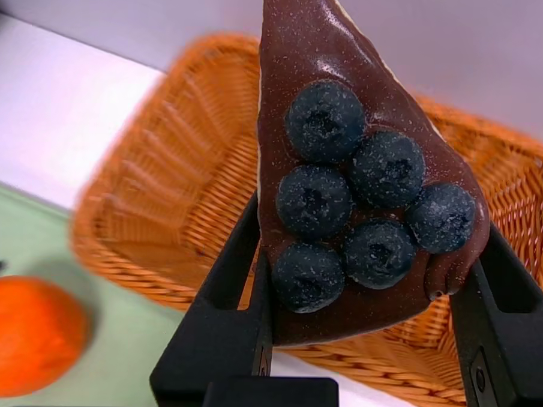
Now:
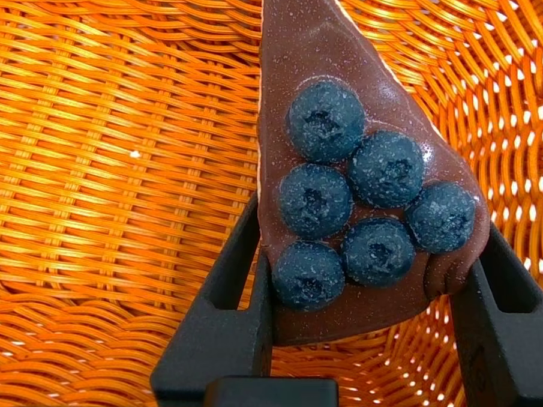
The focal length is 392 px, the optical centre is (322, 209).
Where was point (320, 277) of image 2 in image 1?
moved
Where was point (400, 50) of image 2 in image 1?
hidden
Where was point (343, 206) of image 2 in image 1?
moved
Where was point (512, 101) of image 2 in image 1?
[510, 230]
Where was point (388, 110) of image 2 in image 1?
moved
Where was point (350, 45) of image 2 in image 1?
moved
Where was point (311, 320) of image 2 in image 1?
on the gripper
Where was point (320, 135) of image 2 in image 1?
moved
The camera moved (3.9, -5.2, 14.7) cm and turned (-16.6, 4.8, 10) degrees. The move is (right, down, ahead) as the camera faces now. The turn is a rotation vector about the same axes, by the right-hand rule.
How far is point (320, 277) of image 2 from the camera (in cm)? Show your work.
Match in image 1: it moved, so can't triangulate
Estimated depth ≈ 8.8 cm
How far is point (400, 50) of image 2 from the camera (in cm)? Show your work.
Match in image 1: hidden, so can't triangulate
Estimated depth ≈ 17.4 cm
